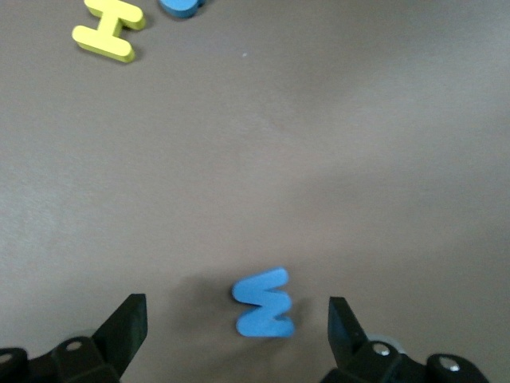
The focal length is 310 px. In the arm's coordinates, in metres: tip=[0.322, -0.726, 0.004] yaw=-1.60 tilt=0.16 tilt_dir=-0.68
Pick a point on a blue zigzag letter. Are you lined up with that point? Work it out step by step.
Blue zigzag letter: at (264, 321)
Spot straight below the gripper: (237, 303)
Gap right in the image ~ 0.015 m
Gap up in the image ~ -0.009 m
Image right, in the arm's axes = (cos(yaw), sin(yaw)) = (cos(-1.60), sin(-1.60)) = (-0.029, -1.000)
Image up, in the arm's axes = (-sin(yaw), cos(yaw)) = (1.000, -0.029)
Move = gap right * image right + gap up * image up = 0.015 * (-0.029, -1.000) + (-0.009) * (1.000, -0.029) = (-0.009, -0.015) m
Goal = tip + move = (0.322, -0.726) + (-0.009, -0.015) = (0.313, -0.741) m
Distance to move = sqrt((-0.009)**2 + (-0.015)**2) = 0.017 m
Lined up (within 0.02 m)? 0.017 < 0.02, so yes
